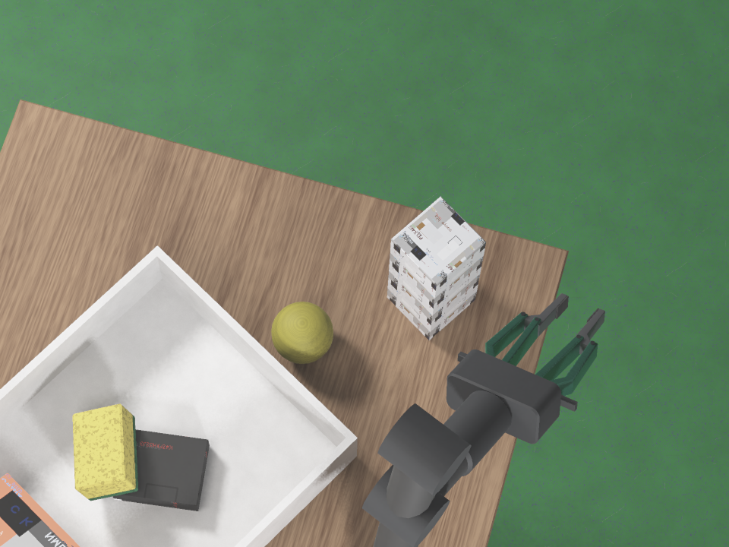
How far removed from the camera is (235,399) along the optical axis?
2.312 meters

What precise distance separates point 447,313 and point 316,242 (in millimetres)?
177

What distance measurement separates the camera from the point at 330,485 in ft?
7.499

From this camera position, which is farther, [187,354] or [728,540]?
[728,540]

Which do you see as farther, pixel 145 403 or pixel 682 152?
pixel 682 152

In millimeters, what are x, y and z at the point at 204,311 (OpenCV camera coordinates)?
(-172, 41, 2312)

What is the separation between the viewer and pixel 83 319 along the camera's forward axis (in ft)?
7.431

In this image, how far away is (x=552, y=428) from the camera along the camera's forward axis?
2.984 meters

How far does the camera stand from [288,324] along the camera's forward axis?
227.8 cm

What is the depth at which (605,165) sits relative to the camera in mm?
3117

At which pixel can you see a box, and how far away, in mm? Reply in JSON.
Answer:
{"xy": [168, 470], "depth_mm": 2259}

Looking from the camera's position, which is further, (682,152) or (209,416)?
(682,152)

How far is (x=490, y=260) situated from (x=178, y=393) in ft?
1.221

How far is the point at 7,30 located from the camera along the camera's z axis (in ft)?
10.420

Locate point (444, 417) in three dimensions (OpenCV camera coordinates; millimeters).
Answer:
(86, 155, 2312)

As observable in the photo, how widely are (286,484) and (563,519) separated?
29.78 inches

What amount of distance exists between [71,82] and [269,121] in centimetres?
29.6

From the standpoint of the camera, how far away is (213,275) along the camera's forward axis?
7.752 ft
